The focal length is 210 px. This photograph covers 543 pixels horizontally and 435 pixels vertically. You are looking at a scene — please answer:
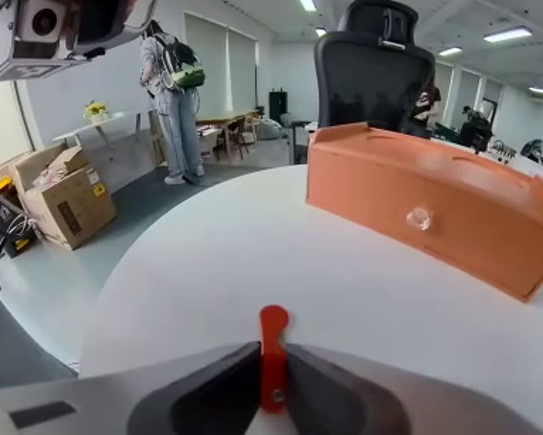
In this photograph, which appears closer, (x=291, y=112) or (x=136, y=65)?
(x=136, y=65)

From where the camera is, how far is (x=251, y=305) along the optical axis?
12.9 centimetres

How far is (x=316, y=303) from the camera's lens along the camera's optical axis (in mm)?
127

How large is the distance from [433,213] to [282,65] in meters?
6.493

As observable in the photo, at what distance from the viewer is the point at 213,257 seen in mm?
173

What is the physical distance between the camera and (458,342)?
0.088 metres

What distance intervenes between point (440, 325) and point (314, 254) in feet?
0.339

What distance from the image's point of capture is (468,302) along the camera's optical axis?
0.109 metres

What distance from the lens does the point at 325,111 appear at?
0.816m

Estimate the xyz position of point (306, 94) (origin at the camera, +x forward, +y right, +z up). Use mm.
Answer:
(5585, 956, 3456)

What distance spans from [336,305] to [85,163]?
6.244 ft

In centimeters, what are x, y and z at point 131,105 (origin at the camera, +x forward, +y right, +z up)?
(219.4, -166.1, 137.0)

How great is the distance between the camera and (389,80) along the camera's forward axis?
2.285ft

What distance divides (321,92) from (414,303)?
0.846m

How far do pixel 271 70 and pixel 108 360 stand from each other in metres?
6.640

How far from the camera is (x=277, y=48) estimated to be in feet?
16.181

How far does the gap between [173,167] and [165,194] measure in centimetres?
32.3

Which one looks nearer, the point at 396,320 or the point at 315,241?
the point at 396,320

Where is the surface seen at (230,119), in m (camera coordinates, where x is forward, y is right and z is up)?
(3.034, -0.603, 1.444)

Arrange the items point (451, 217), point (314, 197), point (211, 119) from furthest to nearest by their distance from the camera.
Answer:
1. point (211, 119)
2. point (314, 197)
3. point (451, 217)

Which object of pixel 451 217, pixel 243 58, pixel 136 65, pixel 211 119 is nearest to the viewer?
pixel 451 217

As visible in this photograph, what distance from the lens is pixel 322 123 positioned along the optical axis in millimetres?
862

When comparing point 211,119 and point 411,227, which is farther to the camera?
point 211,119
